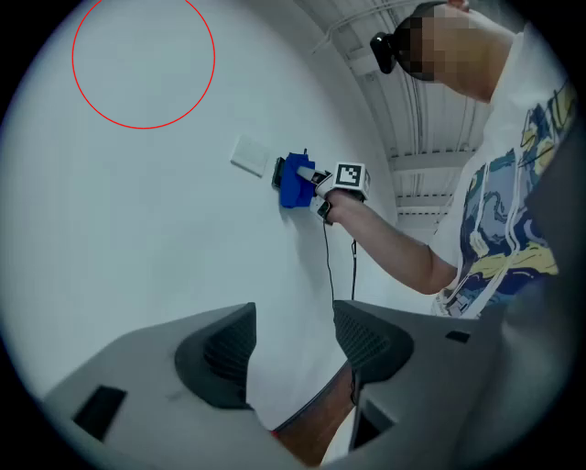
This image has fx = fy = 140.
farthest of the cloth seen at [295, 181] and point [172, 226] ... The cloth seen at [295, 181]
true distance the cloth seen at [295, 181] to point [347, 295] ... 62.0 cm
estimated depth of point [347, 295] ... 66.9 cm
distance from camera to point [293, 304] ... 41.5 cm
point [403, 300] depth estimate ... 116.0 cm
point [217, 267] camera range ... 26.7 cm
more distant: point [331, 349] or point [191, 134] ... Point [331, 349]
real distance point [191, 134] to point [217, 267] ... 28.6 cm
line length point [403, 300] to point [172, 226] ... 183.4 cm
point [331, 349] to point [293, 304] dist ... 46.6 cm
